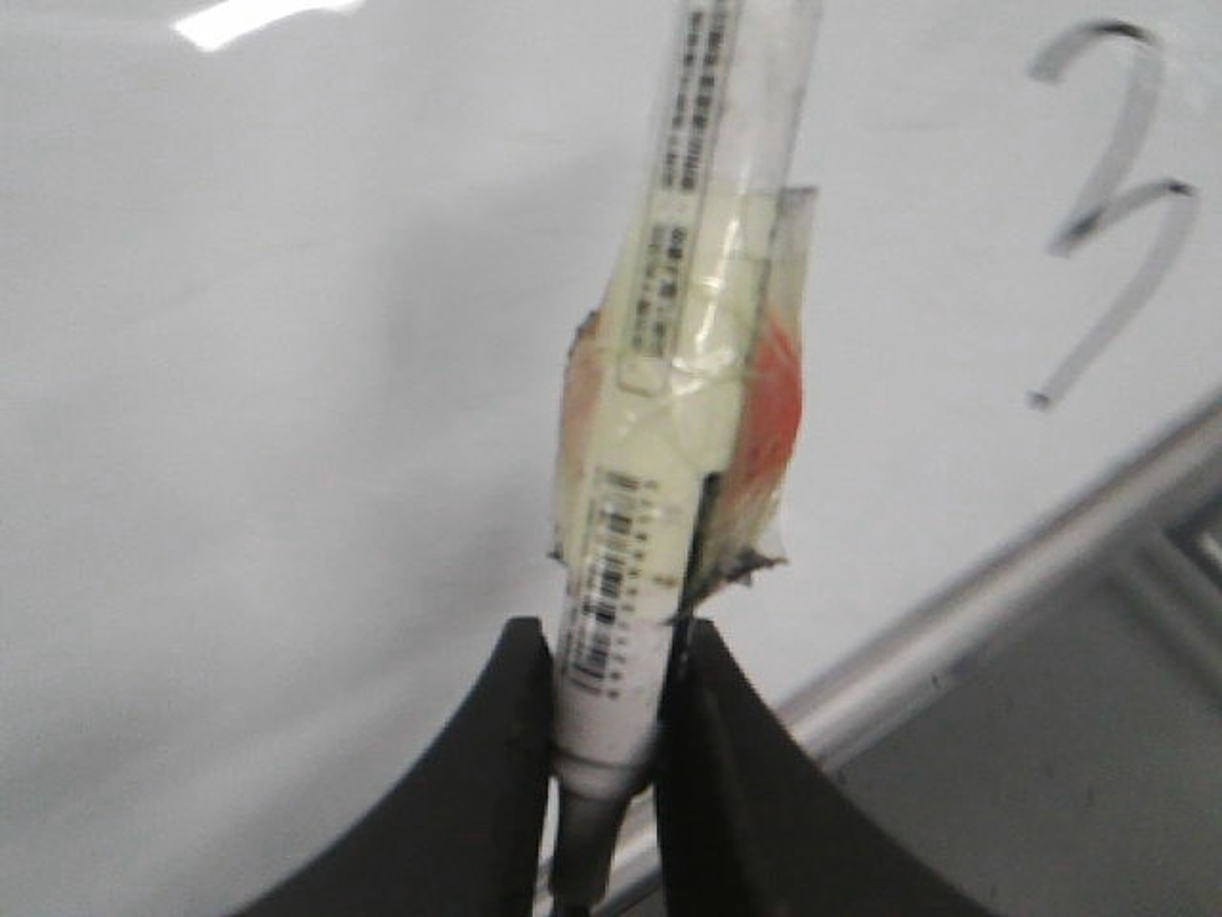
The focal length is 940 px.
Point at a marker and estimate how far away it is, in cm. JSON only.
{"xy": [659, 381], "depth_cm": 9.0}
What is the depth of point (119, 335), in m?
0.151
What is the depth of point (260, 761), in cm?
18.4
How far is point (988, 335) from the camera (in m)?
0.240
